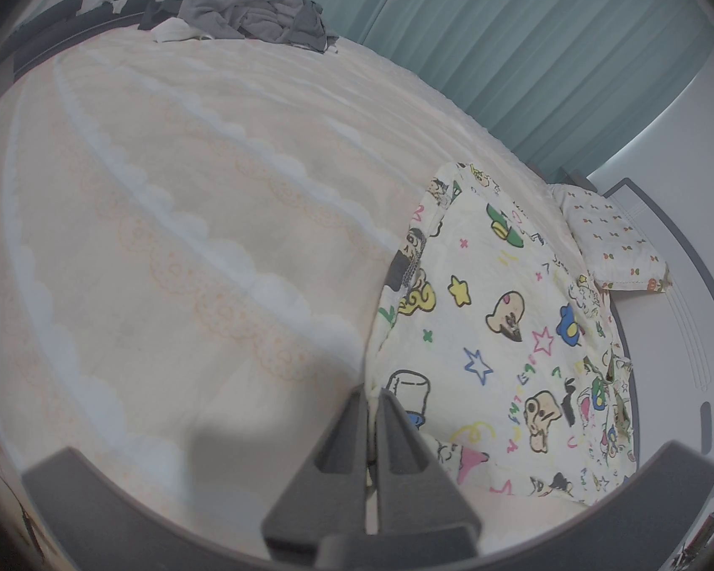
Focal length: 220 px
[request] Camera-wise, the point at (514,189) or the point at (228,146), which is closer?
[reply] point at (228,146)
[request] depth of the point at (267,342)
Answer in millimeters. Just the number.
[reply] 81
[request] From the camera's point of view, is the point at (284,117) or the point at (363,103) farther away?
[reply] point at (363,103)
